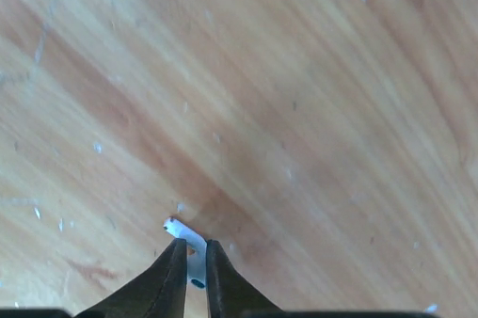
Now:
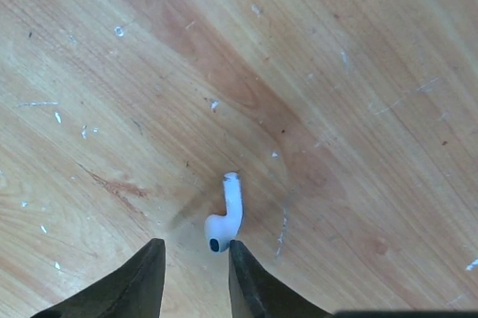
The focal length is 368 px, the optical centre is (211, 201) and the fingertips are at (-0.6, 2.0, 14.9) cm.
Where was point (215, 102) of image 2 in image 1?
[180, 204]
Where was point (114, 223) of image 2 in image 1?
[85, 300]
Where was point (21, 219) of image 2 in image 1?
out of view
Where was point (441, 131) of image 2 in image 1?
[369, 231]
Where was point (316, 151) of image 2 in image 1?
[267, 245]
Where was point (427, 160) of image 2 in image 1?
[359, 252]
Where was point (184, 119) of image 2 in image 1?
[153, 217]
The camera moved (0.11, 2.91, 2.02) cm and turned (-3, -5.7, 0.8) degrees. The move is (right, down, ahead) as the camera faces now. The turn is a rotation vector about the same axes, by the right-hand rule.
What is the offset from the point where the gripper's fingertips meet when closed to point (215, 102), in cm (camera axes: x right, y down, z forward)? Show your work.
In image 1: (180, 204)
Lens distortion: small
With the camera's turn undone = (180, 204) rotated by (3, 5.7, -0.8) degrees = (217, 185)
Shift in y = 185 - 102 = 83 px
Pixels from centre = 185 - 201 = -16 px
Depth = (focal length * move down - pixels from centre * move ahead) / shift = (368 * 2.91 - (-16) * 2.02) / 83 = (1070.88 - (-32.32)) / 83 = 1103.2 / 83 = 13.3 cm
Right of the camera = (x - centre x) * depth / focal length = (215 - 211) * 13.3 / 368 = 0.1 cm
Down from the camera = (y - centre y) * depth / focal length = (102 - 201) * 13.3 / 368 = -3.6 cm
Offset = (right, down, depth) - fingertips = (0.1, -3.6, 13.3) - (-0.6, 2.0, 14.9) = (0.7, -5.6, -1.6) cm
Would closing now pinch that exact spot? no
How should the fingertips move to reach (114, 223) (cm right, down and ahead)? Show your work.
In image 1: (85, 300)
Lens distortion: small
With the camera's turn undone = (85, 300) rotated by (3, 5.7, -0.8) degrees = (127, 279)
Shift in y = 279 - 223 = 56 px
Pixels from centre = 279 - 201 = 78 px
Depth = (focal length * move down - pixels from centre * move ahead) / shift = (368 * 2.91 - 78 * 2.02) / 56 = (1070.88 - 157.56) / 56 = 913.32 / 56 = 16.3 cm
Right of the camera = (x - centre x) * depth / focal length = (114 - 211) * 16.3 / 368 = -4.3 cm
Down from the camera = (y - centre y) * depth / focal length = (223 - 201) * 16.3 / 368 = 1.0 cm
Offset = (right, down, depth) - fingertips = (-4.3, 1.0, 16.3) - (-0.6, 2.0, 14.9) = (-3.7, -1.0, 1.4) cm
Would closing now pinch that exact spot? no
